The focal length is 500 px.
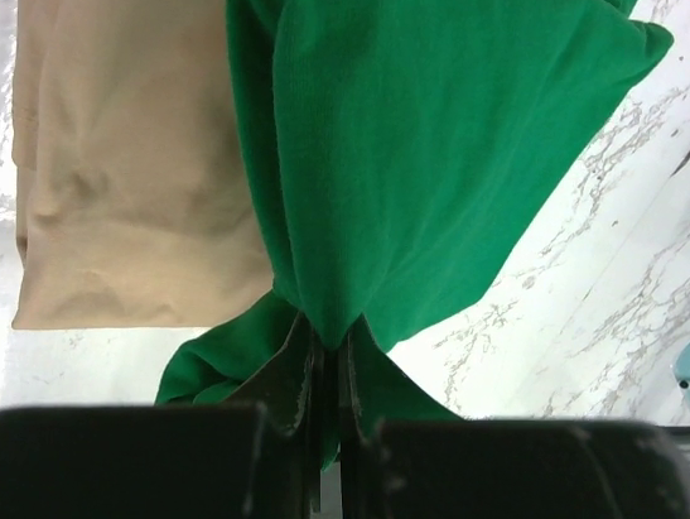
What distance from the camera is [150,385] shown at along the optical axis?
0.316 m

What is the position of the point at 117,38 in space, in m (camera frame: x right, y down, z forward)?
(-0.087, -0.084, 0.184)

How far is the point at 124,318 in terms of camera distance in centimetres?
25.3

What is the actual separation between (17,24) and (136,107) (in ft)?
0.184

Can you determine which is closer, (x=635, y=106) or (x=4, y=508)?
(x=4, y=508)

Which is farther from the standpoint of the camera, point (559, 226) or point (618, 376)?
point (618, 376)

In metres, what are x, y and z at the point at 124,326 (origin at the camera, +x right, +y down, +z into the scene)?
(-0.116, 0.035, 0.259)

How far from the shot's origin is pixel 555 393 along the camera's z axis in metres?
0.520

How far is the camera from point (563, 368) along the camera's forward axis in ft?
1.632

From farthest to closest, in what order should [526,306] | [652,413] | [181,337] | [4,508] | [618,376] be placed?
1. [652,413]
2. [618,376]
3. [526,306]
4. [181,337]
5. [4,508]

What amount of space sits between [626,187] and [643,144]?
0.114ft

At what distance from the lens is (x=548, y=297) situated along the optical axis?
42.4 cm

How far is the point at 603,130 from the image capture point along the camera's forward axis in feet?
1.127

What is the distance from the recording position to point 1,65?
0.198m

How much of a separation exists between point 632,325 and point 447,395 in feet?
0.709

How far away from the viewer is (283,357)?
0.099 m

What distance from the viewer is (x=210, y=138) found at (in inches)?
8.30

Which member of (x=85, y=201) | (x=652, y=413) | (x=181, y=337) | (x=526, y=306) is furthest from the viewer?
(x=652, y=413)

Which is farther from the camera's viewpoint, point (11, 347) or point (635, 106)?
point (635, 106)

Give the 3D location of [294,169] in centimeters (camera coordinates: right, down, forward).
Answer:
(-1.4, -2.5, 13.6)

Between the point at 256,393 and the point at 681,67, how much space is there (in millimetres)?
389

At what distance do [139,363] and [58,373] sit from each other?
44mm

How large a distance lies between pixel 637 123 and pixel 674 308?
0.260m
